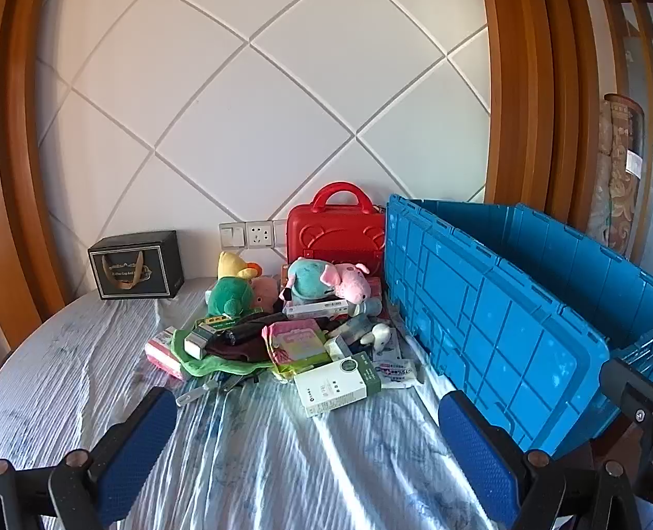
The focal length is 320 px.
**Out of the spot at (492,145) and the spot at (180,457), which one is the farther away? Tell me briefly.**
The spot at (492,145), I'd say.

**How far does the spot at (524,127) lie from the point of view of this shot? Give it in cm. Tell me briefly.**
Looks like 79.2cm.

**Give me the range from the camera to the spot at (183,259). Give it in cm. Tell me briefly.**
Maybe 93.7cm.

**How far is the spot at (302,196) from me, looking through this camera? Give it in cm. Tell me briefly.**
92.1cm, roughly.

